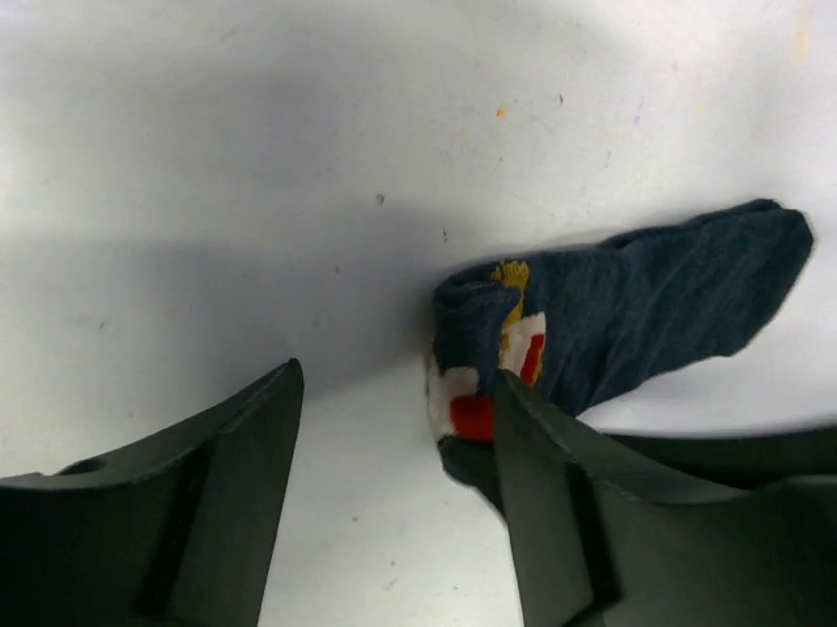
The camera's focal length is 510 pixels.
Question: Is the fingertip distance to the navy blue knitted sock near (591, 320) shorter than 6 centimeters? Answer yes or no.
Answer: No

